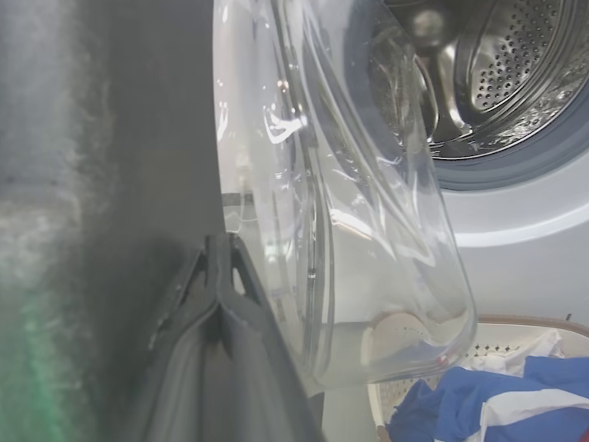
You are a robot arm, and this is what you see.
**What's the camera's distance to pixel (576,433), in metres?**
0.467

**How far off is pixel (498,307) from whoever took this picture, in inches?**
24.7

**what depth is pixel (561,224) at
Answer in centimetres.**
54.5

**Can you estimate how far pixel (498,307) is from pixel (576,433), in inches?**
7.7

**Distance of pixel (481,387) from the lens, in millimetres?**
522

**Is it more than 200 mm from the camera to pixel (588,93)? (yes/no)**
Yes

